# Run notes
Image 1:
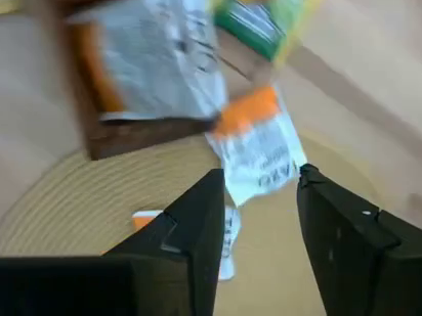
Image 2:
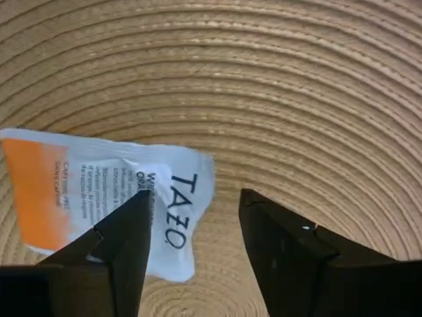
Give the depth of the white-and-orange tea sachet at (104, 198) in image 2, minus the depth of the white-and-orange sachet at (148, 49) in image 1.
-56 mm

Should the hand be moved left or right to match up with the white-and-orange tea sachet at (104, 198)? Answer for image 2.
left

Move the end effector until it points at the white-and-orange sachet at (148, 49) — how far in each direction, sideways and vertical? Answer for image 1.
left by 56 mm, up by 34 mm

